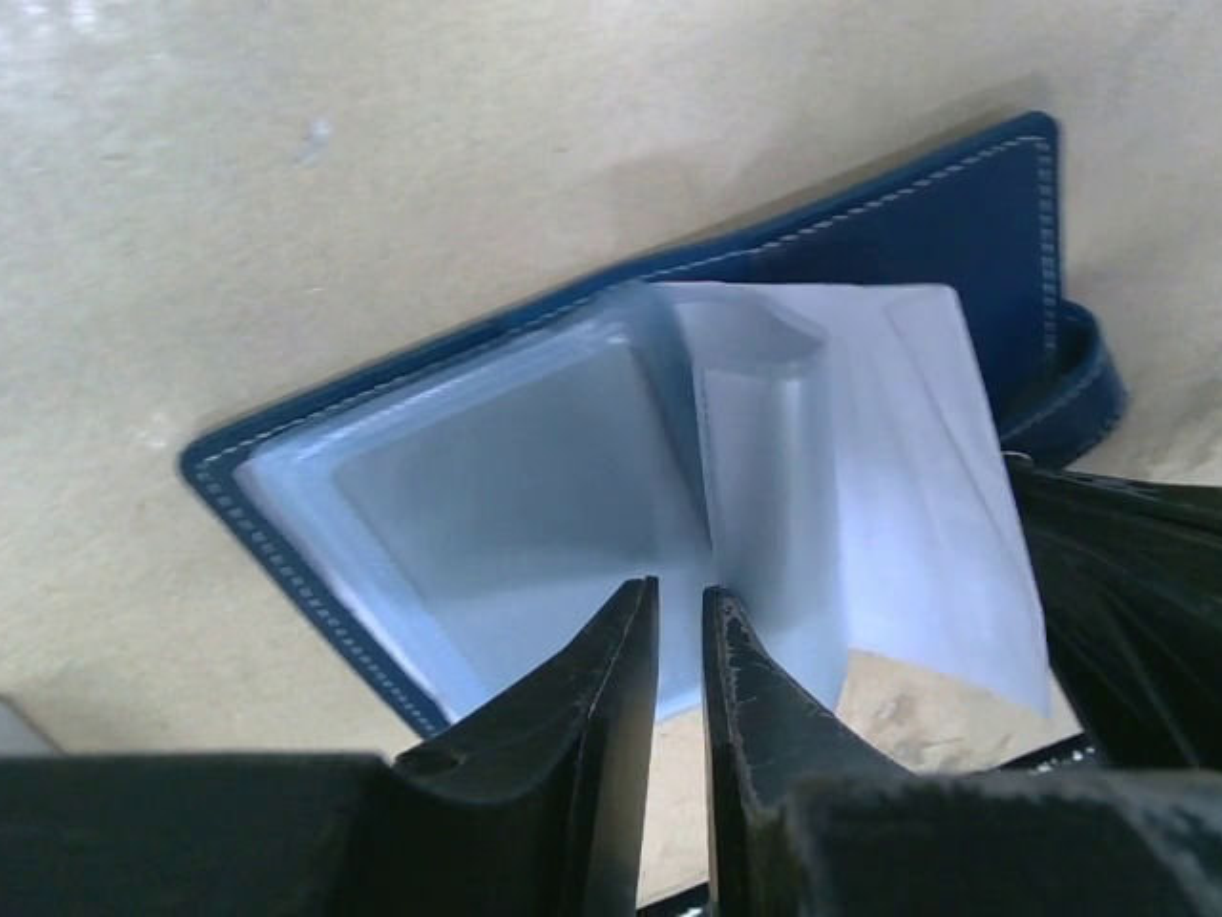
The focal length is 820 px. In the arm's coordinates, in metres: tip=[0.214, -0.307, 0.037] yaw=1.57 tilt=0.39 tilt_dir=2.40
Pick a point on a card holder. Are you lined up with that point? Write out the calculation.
Card holder: pixel (949, 220)
Where the gripper would land: (651, 522)
Offset right in the image ~ 0.056 m
Offset up in the image ~ 0.059 m
Image right, in the arm's axes = (cos(yaw), sin(yaw)) = (cos(1.57), sin(1.57)) = (0.001, 1.000)
Image up, in the arm's axes = (-sin(yaw), cos(yaw)) = (-1.000, 0.001)
Move = offset right * image right + offset up * image up = 0.056 * (0.001, 1.000) + 0.059 * (-1.000, 0.001) = (-0.059, 0.056) m
Goal = tip + move = (0.214, -0.307) + (-0.059, 0.056) = (0.155, -0.251) m
Distance to move = sqrt((-0.059)**2 + 0.056**2) = 0.081 m
Lined up (within 0.02 m)? 0.081 >= 0.02, so no
